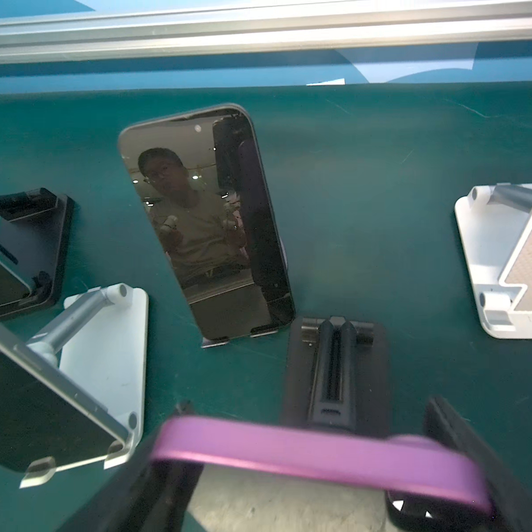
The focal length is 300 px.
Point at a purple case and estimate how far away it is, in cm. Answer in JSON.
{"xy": [408, 464], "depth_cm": 5.5}
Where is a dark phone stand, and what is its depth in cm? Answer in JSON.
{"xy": [36, 213], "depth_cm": 29.4}
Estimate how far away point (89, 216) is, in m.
0.300
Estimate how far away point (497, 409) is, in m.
0.190
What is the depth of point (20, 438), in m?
0.161
